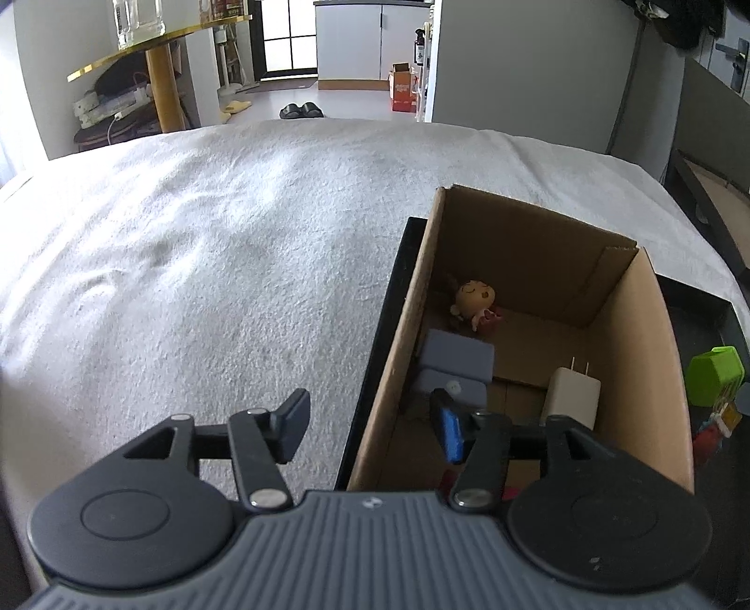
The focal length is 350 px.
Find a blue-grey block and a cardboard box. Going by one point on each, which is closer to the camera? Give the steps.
Blue-grey block: at (454, 354), depth ≈ 18.6 cm
Cardboard box: at (399, 79), depth ≈ 172.1 cm
Depths: 18.6 < 172.1
Closer to the camera: blue-grey block
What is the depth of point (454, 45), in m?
1.07
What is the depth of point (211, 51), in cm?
125.9
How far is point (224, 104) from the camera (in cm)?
207.6
